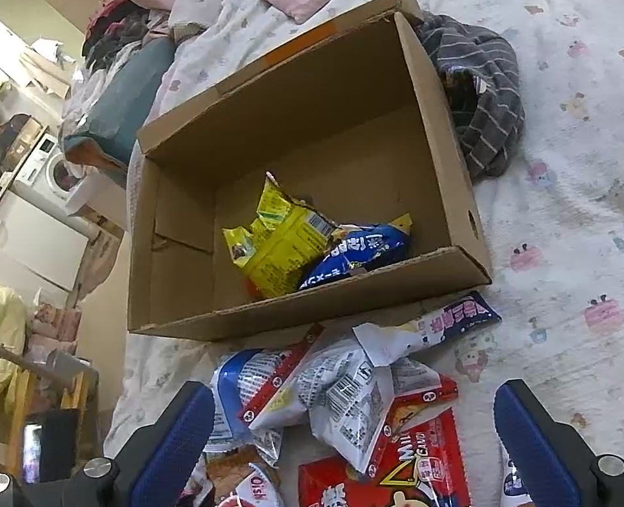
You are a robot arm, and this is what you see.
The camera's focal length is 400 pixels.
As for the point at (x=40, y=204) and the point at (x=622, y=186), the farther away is the point at (x=40, y=204).
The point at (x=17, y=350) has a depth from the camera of one hundred seventy centimetres.
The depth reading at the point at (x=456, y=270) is twenty-one centimetres.
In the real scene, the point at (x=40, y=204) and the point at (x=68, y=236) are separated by thirty-two centimetres, point to point.
